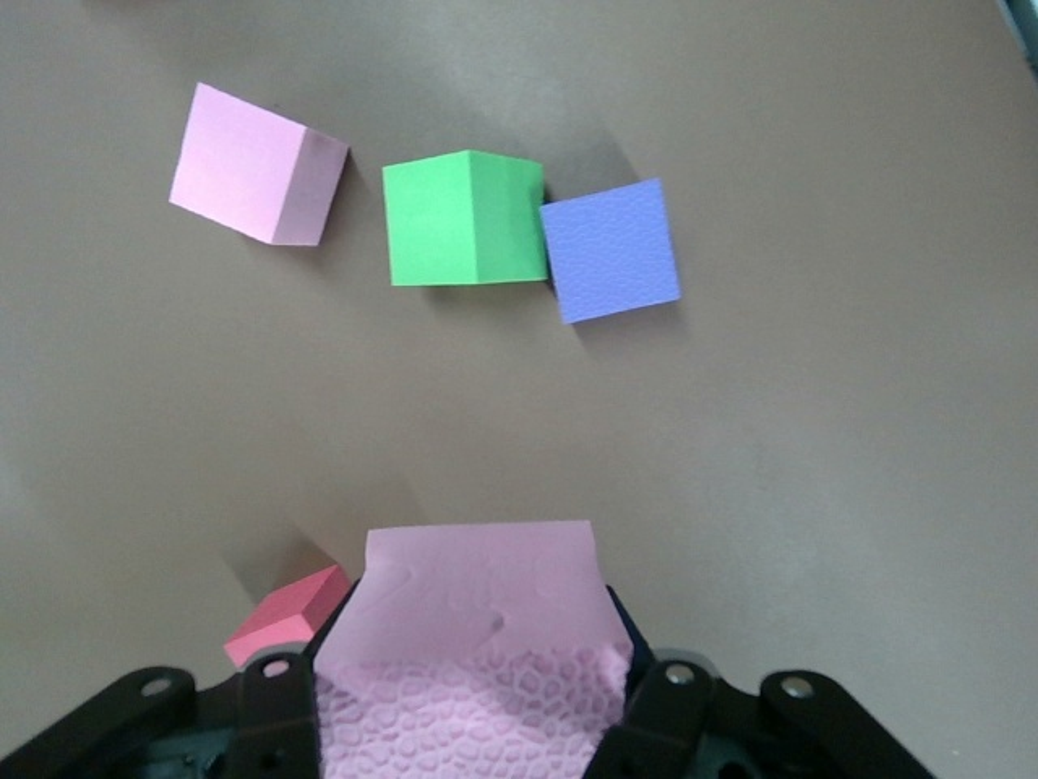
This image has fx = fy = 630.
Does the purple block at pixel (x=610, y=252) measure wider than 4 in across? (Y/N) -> N
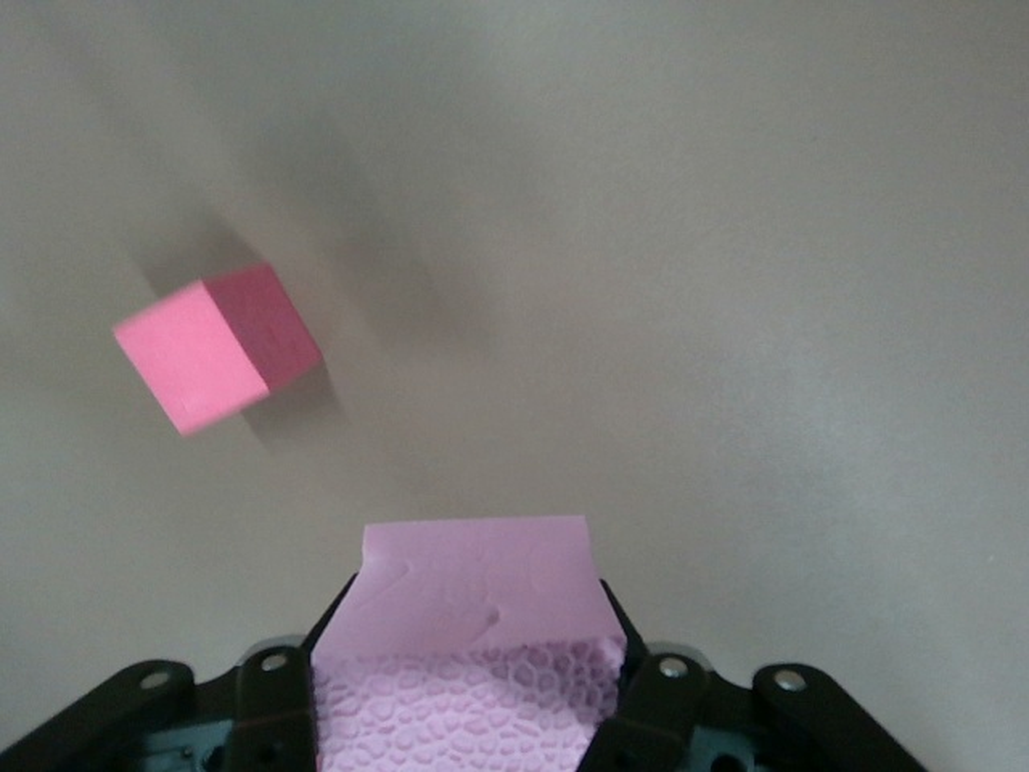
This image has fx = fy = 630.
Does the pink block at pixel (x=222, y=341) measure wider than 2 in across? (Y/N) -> Y
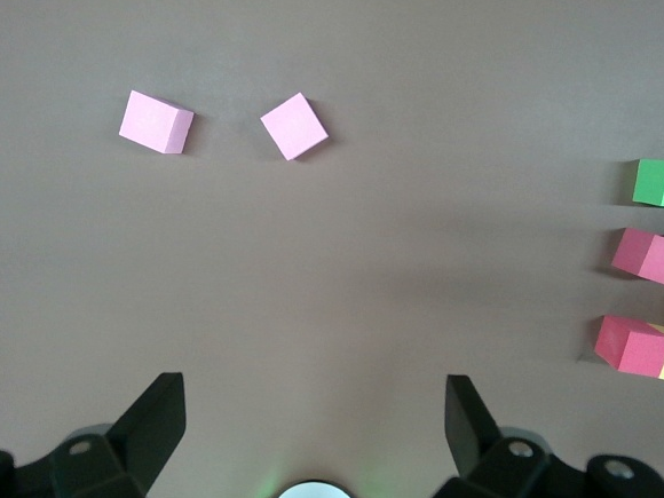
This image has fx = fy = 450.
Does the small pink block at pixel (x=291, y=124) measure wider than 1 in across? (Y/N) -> Y
